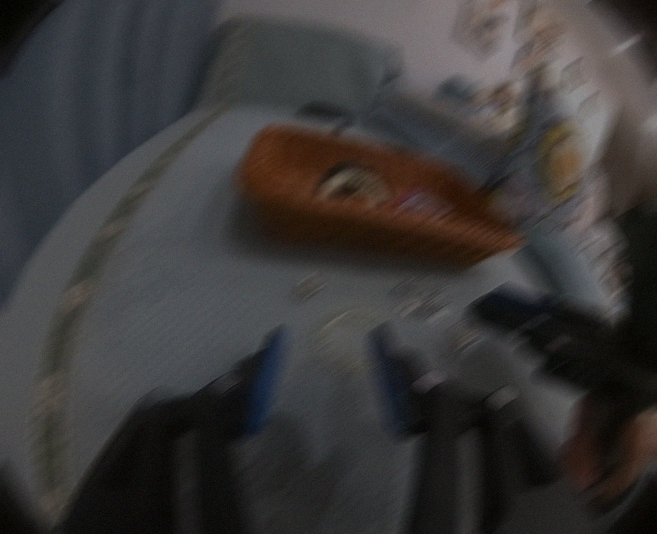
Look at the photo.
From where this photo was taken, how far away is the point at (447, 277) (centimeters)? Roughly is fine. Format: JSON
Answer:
{"answer_cm": 24}
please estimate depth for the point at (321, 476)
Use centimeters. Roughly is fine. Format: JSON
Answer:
{"answer_cm": 10}
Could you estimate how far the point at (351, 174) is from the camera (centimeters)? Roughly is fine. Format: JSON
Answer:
{"answer_cm": 22}
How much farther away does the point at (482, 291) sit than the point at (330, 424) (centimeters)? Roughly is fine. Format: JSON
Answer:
{"answer_cm": 12}
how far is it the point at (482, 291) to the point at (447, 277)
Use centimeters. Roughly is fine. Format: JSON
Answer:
{"answer_cm": 5}
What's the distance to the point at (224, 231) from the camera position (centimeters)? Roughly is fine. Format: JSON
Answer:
{"answer_cm": 21}
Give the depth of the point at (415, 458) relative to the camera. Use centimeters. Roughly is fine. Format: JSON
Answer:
{"answer_cm": 11}
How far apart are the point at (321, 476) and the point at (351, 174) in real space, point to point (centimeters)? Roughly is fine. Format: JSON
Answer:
{"answer_cm": 23}
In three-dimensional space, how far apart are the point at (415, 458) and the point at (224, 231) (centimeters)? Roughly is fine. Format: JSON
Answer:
{"answer_cm": 22}
